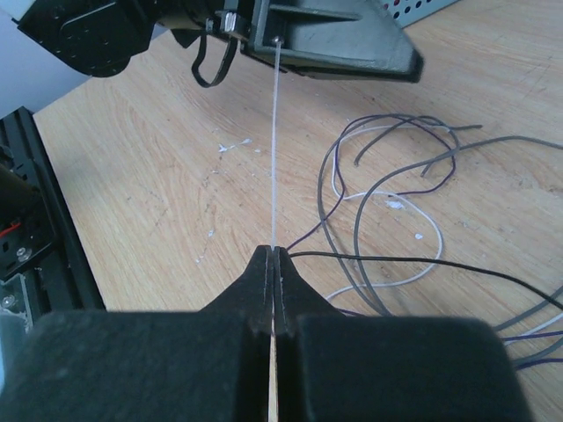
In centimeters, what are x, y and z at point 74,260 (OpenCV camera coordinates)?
(-21.6, 4.9, 35.4)

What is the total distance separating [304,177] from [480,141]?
16.0 cm

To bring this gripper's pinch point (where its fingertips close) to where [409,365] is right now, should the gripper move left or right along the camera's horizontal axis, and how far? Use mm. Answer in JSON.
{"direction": "right", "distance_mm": 17}

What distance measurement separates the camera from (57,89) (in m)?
0.66

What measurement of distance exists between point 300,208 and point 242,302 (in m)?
0.23

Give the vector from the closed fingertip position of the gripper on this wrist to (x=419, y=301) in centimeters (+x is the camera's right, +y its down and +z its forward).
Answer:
(9.9, 4.3, 8.9)

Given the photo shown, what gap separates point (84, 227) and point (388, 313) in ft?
1.09

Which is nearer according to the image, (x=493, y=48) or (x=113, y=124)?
(x=493, y=48)

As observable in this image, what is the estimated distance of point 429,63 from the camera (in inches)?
15.10

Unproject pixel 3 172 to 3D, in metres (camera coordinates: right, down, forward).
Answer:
(-0.313, -0.045, 0.382)

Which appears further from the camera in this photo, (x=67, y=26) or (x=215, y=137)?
(x=215, y=137)

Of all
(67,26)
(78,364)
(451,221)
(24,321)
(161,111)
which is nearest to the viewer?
(78,364)

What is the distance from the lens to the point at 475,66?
14.17 inches

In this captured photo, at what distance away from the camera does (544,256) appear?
0.23m

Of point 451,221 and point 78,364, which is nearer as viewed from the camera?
point 78,364

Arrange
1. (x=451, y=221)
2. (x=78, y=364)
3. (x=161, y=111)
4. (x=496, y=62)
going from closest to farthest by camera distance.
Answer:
(x=78, y=364)
(x=451, y=221)
(x=496, y=62)
(x=161, y=111)

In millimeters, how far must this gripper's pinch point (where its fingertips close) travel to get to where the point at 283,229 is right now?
156

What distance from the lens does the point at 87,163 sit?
0.46m

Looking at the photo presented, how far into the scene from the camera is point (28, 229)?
383 mm

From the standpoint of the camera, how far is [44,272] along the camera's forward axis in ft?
1.16

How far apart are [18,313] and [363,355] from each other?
1.318ft

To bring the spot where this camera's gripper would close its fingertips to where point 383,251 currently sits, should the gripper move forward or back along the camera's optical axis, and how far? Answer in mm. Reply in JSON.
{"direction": "forward", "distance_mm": 118}

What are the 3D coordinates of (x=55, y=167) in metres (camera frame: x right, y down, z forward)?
(-0.316, -0.064, 0.475)

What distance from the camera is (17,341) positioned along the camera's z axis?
1.009ft

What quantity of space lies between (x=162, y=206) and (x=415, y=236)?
0.831ft

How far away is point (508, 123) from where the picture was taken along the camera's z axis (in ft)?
1.00

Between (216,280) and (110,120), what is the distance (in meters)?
0.35
